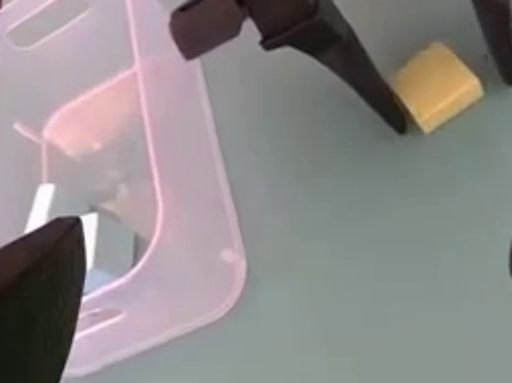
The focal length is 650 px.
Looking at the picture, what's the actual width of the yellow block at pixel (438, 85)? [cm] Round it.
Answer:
3 cm
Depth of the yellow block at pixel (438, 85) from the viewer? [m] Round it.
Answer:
0.28 m
